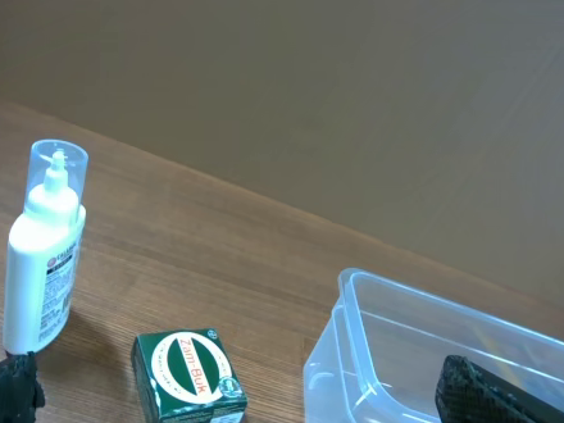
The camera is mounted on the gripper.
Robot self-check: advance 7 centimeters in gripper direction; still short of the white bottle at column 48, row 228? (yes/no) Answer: Yes
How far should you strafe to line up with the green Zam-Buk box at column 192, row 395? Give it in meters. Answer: It comes to 0.029 meters left.
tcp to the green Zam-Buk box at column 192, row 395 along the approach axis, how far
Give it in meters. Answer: 0.116 meters or so.
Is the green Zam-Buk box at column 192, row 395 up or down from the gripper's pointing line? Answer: Shift down.
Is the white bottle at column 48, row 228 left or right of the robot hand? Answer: Hmm, left.
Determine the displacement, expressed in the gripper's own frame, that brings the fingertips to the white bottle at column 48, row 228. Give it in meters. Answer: It's 0.106 meters left, 0.029 meters down and 0.135 meters forward in the gripper's frame.
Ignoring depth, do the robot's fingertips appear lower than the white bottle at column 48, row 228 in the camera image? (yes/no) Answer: Yes.
